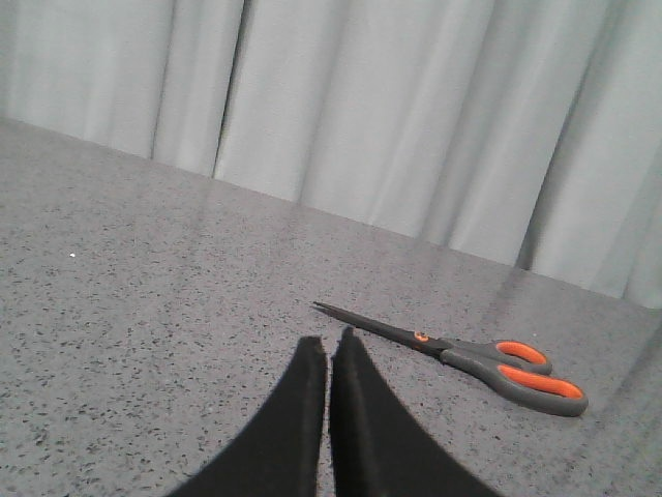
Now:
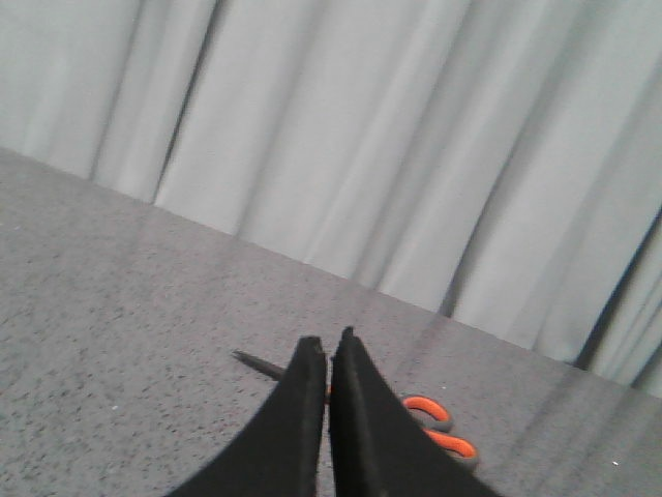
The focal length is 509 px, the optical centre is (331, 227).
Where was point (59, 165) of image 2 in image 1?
[121, 147]
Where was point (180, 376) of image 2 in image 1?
[264, 325]
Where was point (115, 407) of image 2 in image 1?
[206, 352]
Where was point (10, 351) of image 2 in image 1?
[98, 305]
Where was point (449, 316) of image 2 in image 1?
[527, 268]
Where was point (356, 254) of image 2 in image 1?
[422, 211]
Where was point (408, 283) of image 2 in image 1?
[479, 237]
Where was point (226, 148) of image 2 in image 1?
[280, 113]
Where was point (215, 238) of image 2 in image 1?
[278, 205]
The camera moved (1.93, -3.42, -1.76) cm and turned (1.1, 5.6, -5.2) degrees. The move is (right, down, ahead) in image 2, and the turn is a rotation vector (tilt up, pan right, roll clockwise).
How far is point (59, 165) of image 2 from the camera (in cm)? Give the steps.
In image 1: (121, 147)
Lens distortion: small
Without the rotation = (121, 147) rotated by (-1.1, -5.6, 5.2) degrees = (69, 132)
Disparity in y = 132 - 165 = -33 px
Pixels from centre = 132 - 227 = -95 px
Depth = (focal length · move down - pixels from centre · move ahead) / disparity = (509 · (-3.42) - (-95) · (-1.76)) / (-33) = (-1740.78 - 167.2) / (-33) = -1907.98 / (-33) = 57.8 cm
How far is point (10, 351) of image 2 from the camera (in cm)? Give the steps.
In image 1: (98, 305)
Lens distortion: small
Without the rotation = (98, 305) rotated by (-1.1, -5.6, 5.2) degrees = (27, 294)
Disparity in y = 294 - 351 = -57 px
Pixels from centre = 294 - 227 = 67 px
Depth = (focal length · move down - pixels from centre · move ahead) / disparity = (509 · (-3.42) - 67 · (-1.76)) / (-57) = (-1740.78 - (-117.92)) / (-57) = -1622.86 / (-57) = 28.5 cm
